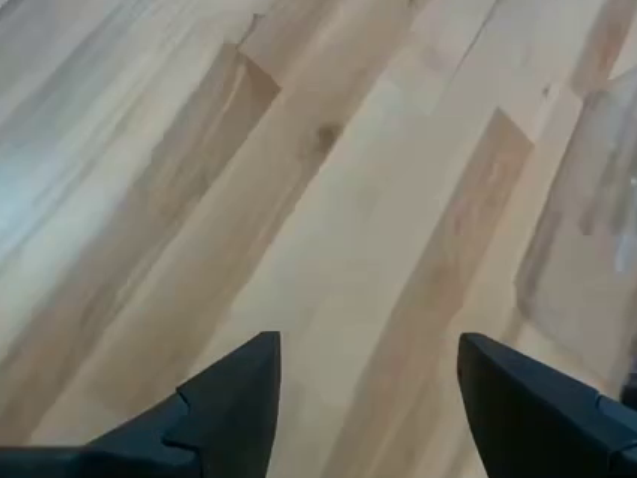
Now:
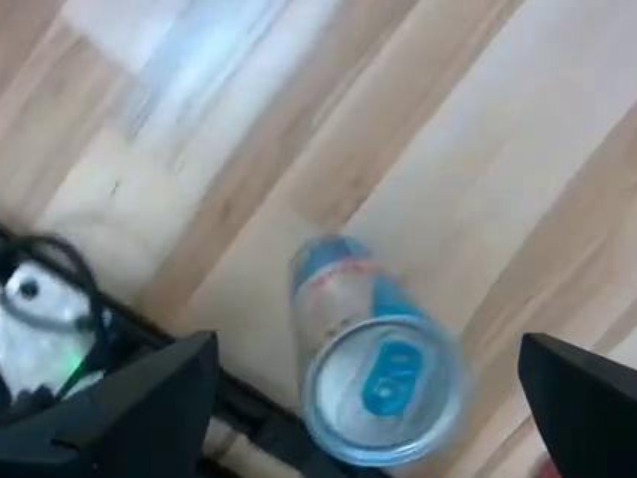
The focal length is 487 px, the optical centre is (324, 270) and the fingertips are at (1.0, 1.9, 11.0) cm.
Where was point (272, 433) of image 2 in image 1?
out of view
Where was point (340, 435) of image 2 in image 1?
out of view
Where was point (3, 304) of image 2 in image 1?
out of view
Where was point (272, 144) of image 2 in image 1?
[68, 330]
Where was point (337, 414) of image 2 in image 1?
out of view
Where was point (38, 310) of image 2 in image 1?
out of view
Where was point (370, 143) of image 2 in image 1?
[181, 321]
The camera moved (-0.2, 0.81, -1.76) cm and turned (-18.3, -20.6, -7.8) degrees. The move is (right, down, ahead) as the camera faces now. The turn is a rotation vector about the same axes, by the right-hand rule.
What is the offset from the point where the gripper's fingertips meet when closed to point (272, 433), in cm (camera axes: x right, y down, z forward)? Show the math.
In image 1: out of view, so can't triangulate
Depth ≈ 28.0 cm
Right of the camera = (x − centre x) × depth / focal length = (272 − 324) × 28.0 / 487 = -3.0 cm
Down from the camera = (y − centre y) × depth / focal length = (433 − 270) × 28.0 / 487 = 9.4 cm
Offset = (right, down, depth) − fingertips = (-3.0, 9.4, 28.0) − (1.0, 1.9, 11.0) = (-4.0, 7.5, 17.0) cm
Is that point where the fingertips would close? no
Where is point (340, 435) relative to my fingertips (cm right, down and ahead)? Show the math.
In image 1: out of view, so can't triangulate
Depth ≈ 15.6 cm
Right of the camera = (x − centre x) × depth / focal length = (340 − 324) × 15.6 / 487 = 0.5 cm
Down from the camera = (y − centre y) × depth / focal length = (435 − 270) × 15.6 / 487 = 5.3 cm
Offset = (right, down, depth) − fingertips = (0.5, 5.3, 15.6) − (1.0, 1.9, 11.0) = (-0.5, 3.4, 4.6) cm
Is that point where the fingertips would close? no
